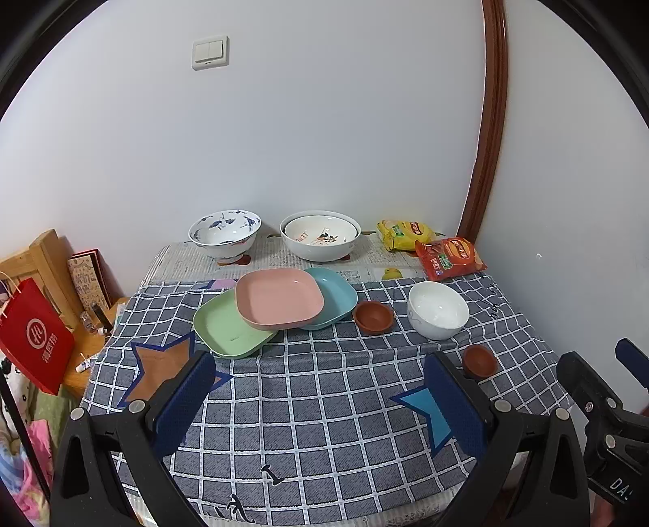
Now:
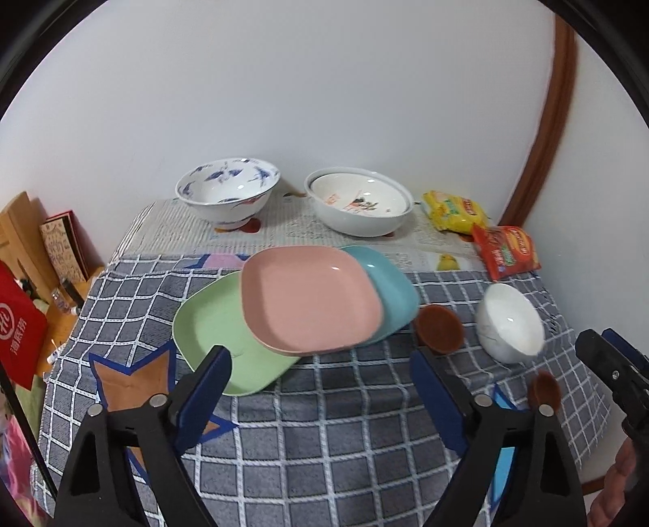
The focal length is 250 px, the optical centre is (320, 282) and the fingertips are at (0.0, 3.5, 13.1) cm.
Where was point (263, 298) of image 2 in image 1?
[250, 301]
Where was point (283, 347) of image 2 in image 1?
[260, 323]
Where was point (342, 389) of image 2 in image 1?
[300, 353]
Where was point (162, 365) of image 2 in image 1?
[185, 346]
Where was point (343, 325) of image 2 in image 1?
[299, 312]
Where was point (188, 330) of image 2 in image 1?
[202, 325]
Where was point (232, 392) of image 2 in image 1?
[230, 357]
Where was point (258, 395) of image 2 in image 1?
[247, 359]
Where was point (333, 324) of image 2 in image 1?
[294, 314]
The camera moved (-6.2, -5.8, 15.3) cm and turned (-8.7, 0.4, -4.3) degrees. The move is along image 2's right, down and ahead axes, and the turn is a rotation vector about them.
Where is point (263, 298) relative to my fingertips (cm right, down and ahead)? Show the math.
Same point in image 1: (250, 301)
Lens distortion: small
Corrected for the turn = (250, 301) rotated by (8.7, -0.4, 4.3) degrees = (248, 258)
Shift in y = 258 − 298 = -40 px
Pixels from centre = 258 − 282 = -24 px
Depth = (focal length × move down − pixels from centre × move ahead) / shift = (250 × (-5.8) − (-24) × 15.3) / (-40) = (-1450 − (-367.2)) / (-40) = -1082.8 / (-40) = 27.1 cm
Right of the camera = (x − centre x) × depth / focal length = (263 − 320) × 27.1 / 250 = -6.2 cm
Down from the camera = (y − centre y) × depth / focal length = (298 − 282) × 27.1 / 250 = 1.7 cm
Offset = (right, down, depth) − fingertips = (-6.2, 1.7, 27.1) − (0.0, 3.5, 13.1) = (-6.2, -1.8, 14.0) cm
Between the fingers? no
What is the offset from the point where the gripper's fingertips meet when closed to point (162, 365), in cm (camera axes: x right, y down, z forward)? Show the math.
Same point in image 1: (185, 346)
Lens distortion: too large to triangulate
Depth ≈ 22.4 cm
Right of the camera ≈ -17.3 cm
Down from the camera ≈ 9.2 cm
Offset = (right, down, depth) − fingertips = (-17.3, 9.2, 22.4) − (0.0, 3.5, 13.1) = (-17.3, 5.7, 9.3) cm
Between the fingers? no
